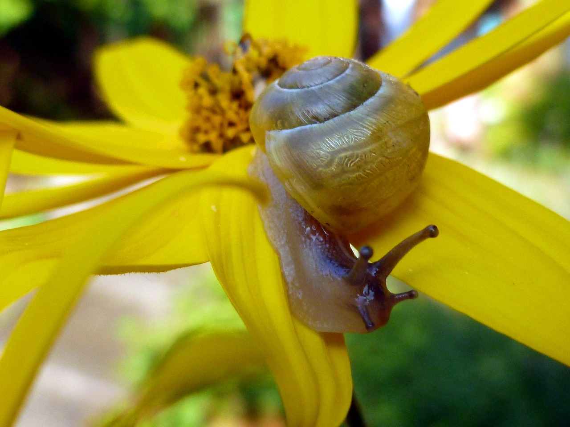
Operator: What is the real-world size of the flower disc florets at pixel x=231, y=92 at its longest? Report lengths in millimetres.
Robot: 12 millimetres.
